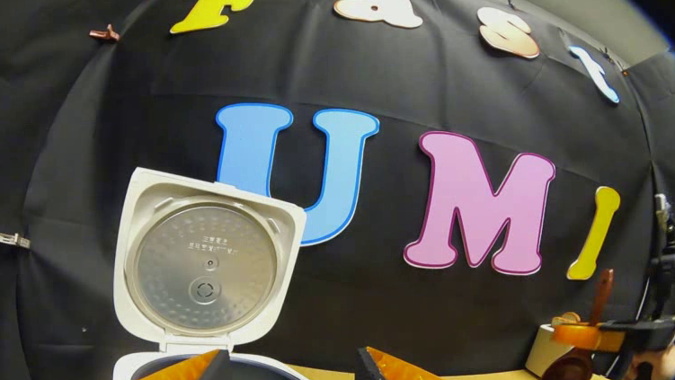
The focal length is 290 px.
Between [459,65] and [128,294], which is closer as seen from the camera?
[128,294]

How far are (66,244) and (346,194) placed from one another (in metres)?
0.68

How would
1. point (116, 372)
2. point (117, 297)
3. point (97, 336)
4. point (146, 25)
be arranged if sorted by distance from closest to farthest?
point (116, 372)
point (117, 297)
point (97, 336)
point (146, 25)

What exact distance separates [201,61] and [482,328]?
1.02 meters

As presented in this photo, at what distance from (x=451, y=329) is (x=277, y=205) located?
1.675ft

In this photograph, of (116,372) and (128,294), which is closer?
(116,372)

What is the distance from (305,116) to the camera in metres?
0.57

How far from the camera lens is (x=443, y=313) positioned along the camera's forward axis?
550mm

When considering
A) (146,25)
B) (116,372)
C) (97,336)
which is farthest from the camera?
(146,25)

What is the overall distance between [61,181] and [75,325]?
42.4cm

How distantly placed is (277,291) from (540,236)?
0.59 m

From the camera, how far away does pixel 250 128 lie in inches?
22.24

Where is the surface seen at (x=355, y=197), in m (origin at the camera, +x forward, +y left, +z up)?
(0.551, -0.035, -0.015)

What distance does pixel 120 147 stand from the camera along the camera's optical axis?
55.7 cm

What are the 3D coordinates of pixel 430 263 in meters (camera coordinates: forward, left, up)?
(0.543, -0.191, -0.163)

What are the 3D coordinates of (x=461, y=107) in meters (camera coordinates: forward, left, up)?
(0.585, -0.283, 0.216)

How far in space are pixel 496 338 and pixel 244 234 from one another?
2.226 ft

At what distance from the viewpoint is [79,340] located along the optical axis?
402 millimetres

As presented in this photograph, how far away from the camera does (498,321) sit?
55.8 cm

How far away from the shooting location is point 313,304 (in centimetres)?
54.0

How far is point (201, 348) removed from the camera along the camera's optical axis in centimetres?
31.8

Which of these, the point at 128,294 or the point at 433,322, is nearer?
the point at 128,294

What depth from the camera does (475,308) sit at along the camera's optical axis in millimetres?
552
